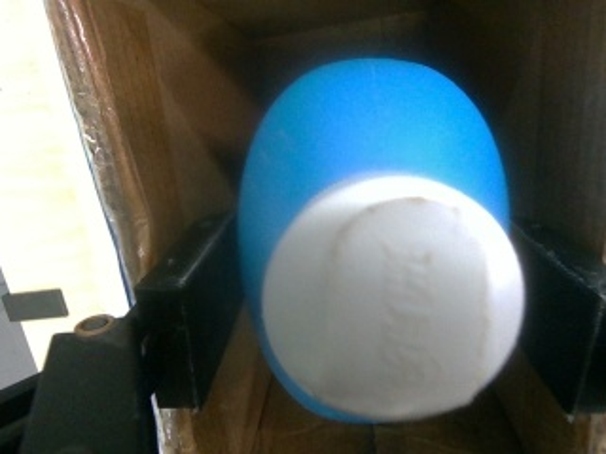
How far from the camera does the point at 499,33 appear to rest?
4.01 inches

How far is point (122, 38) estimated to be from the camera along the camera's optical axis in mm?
86

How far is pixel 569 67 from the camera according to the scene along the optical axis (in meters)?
0.08

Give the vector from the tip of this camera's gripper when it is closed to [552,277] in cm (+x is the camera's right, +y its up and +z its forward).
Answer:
(2.8, -0.1, -4.3)

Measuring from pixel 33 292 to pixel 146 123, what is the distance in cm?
27.1

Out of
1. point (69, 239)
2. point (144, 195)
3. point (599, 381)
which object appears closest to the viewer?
point (599, 381)

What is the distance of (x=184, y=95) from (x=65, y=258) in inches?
9.50

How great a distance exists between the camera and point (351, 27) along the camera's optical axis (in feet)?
0.69

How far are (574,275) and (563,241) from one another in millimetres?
13

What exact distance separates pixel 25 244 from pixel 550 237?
322 millimetres

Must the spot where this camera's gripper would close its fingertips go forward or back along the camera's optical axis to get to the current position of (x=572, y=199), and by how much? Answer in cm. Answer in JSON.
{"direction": "back", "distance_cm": 3.8}

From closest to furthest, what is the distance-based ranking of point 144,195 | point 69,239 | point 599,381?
1. point 599,381
2. point 144,195
3. point 69,239

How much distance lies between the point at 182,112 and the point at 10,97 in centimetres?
23.5

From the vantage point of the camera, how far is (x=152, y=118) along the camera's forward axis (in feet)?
0.31

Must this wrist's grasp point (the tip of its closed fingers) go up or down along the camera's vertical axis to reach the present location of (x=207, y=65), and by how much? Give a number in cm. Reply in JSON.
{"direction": "up", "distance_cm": 5.6}

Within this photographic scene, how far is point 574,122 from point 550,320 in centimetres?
4.3

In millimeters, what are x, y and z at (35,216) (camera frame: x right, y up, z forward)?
(-180, 7, 286)

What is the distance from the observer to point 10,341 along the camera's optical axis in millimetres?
332

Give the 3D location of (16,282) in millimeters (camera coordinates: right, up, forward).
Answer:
(-203, -40, 301)

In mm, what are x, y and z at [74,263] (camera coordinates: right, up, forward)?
(-157, -26, 292)

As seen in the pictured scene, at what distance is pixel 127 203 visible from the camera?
82mm

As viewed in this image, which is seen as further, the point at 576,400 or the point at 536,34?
the point at 536,34

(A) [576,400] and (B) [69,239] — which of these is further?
(B) [69,239]

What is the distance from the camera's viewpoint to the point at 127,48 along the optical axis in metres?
0.09

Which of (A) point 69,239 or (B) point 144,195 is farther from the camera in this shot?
(A) point 69,239

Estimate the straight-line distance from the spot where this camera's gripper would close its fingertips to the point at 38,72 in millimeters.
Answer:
252

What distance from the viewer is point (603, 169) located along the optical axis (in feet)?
0.24
